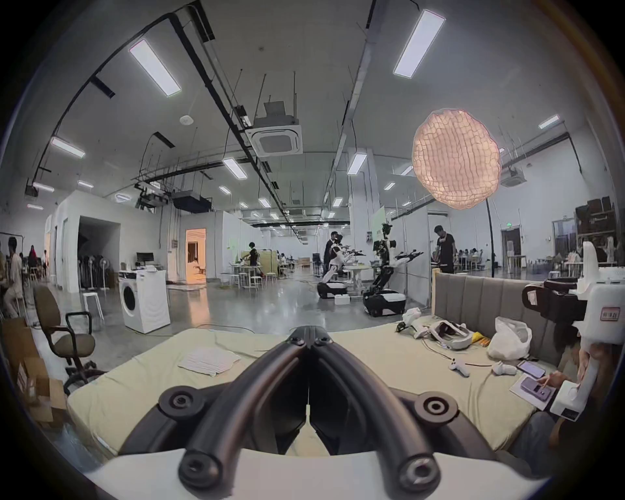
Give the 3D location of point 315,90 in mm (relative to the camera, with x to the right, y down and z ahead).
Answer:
(76, -4141, 3567)

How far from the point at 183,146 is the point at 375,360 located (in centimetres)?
784.2

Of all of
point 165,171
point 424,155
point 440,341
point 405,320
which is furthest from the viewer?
point 165,171

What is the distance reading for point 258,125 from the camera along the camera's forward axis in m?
2.77

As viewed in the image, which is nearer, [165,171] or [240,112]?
[240,112]

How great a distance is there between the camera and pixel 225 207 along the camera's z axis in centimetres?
737.6

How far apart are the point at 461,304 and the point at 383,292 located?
210.3 cm

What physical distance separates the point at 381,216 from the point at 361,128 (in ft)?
11.21

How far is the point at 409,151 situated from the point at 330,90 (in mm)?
4219

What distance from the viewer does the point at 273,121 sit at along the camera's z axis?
2794 mm

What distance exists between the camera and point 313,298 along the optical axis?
435.5 centimetres

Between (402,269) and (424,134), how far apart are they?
3186 millimetres

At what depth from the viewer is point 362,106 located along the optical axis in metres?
4.11

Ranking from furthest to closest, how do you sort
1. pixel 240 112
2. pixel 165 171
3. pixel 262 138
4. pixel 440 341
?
pixel 165 171
pixel 240 112
pixel 262 138
pixel 440 341

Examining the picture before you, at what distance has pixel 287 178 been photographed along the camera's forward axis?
8216 mm

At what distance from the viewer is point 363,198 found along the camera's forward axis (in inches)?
253.82

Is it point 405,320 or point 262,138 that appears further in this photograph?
point 262,138

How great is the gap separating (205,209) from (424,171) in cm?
753.3

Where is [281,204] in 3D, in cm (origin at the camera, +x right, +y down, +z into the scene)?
(-144.7, -208.4, 814.1)

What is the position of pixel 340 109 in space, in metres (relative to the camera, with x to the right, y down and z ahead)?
(0.779, -4.061, 4.277)

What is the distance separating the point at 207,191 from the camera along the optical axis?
22.468ft

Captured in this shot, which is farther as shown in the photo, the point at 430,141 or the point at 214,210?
the point at 214,210

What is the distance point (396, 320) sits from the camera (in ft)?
8.16
